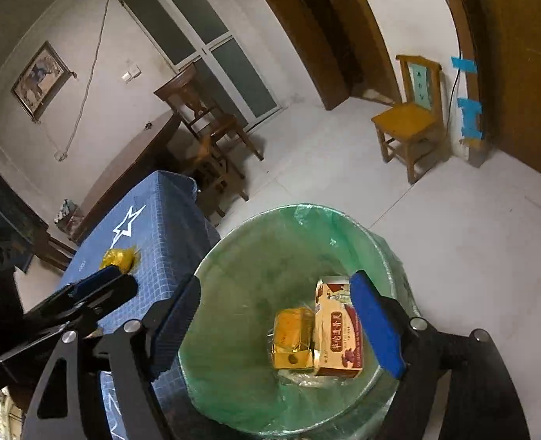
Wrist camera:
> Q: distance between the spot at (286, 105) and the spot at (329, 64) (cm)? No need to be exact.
76 cm
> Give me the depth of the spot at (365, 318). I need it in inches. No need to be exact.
4 in
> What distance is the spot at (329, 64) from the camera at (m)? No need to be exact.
1.57 m
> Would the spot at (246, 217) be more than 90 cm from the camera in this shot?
Yes
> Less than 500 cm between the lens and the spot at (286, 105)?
Yes
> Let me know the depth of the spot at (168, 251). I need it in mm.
366 mm
